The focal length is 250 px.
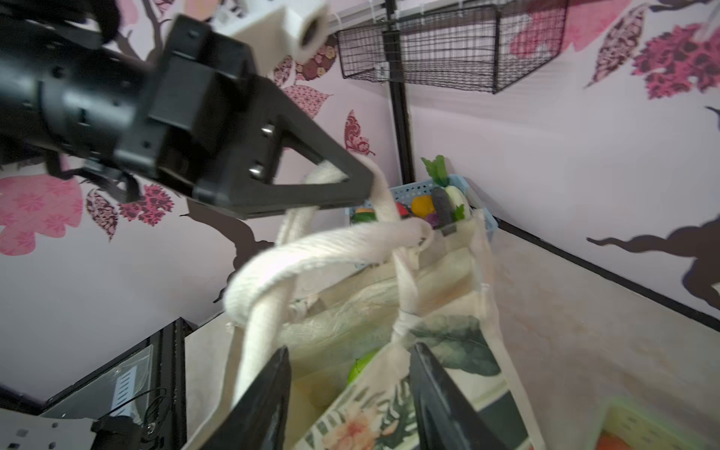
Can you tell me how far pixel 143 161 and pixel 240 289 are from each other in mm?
61

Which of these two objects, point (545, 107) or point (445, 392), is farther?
point (545, 107)

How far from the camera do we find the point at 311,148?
147 mm

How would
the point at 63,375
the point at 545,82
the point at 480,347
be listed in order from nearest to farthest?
the point at 480,347
the point at 545,82
the point at 63,375

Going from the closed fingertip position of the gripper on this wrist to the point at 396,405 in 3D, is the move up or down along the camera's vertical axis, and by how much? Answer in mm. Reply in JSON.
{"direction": "down", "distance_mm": 89}

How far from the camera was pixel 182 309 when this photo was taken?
614mm

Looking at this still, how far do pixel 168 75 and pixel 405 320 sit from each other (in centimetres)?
19.7

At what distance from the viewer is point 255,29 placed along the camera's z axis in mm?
144

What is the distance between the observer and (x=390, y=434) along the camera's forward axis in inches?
7.44

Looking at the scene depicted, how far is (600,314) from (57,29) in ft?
2.085

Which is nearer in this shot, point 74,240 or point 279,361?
point 279,361

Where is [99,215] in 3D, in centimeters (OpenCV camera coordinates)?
(-46.5, 0.4, 46.8)

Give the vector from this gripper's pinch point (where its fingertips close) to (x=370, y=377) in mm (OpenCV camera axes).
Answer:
(17, 67, 98)

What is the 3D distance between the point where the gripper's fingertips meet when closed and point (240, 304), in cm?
5.4

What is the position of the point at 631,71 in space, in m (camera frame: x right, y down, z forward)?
(0.382, -0.180, 0.341)

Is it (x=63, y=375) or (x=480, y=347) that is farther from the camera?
(x=63, y=375)

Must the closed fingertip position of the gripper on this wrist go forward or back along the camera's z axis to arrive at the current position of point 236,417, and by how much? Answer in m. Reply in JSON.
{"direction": "back", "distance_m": 0.032}

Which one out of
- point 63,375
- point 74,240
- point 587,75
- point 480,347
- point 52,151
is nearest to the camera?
point 52,151

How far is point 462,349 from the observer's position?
0.218m

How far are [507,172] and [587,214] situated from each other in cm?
15.4

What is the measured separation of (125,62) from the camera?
0.123 meters

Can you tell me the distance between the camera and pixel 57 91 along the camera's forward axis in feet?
0.361

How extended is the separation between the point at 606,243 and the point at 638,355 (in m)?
0.182

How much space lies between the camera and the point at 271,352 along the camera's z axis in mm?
109

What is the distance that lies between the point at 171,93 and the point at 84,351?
736 mm

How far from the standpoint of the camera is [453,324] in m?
0.209

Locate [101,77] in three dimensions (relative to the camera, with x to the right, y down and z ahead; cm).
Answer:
(-11.3, -5.8, 11.4)
